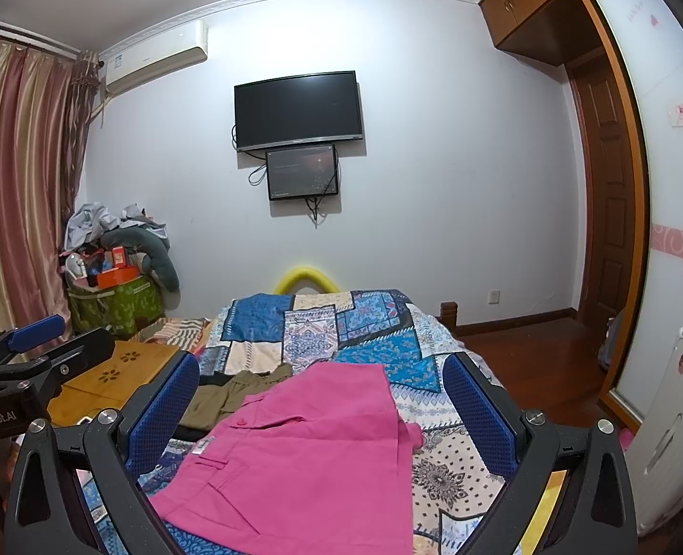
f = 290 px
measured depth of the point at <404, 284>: 1.79 m.
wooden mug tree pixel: Wooden mug tree not found.
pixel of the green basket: <115, 306>
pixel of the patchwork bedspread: <328, 330>
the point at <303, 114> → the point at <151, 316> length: 1.54 m.
